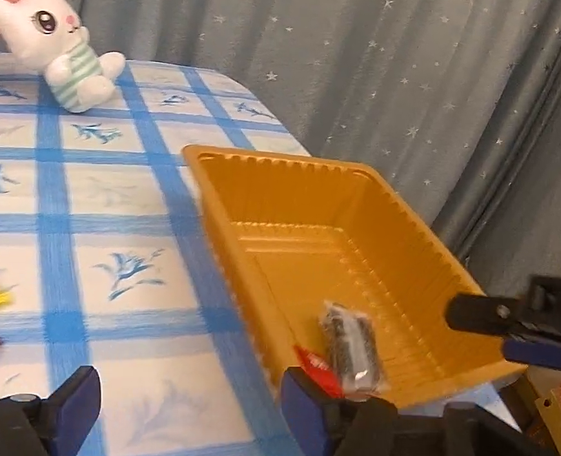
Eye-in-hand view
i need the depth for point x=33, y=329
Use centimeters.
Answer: Approximately 27.7 cm.
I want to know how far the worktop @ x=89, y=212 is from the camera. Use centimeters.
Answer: I'd estimate 38.8 cm.
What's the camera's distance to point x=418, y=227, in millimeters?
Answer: I'd say 439 mm.
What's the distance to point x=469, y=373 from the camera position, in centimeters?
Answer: Approximately 29.6 cm.
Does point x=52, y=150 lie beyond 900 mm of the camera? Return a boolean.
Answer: False
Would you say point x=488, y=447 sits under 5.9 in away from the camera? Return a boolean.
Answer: True
